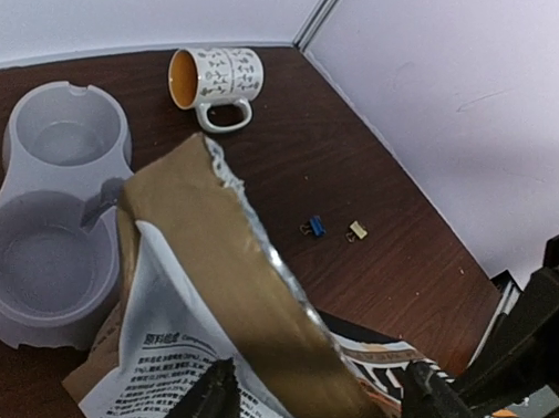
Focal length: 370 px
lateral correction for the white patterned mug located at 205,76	Left: 15.4 cm.
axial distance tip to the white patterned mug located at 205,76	41.7 cm.
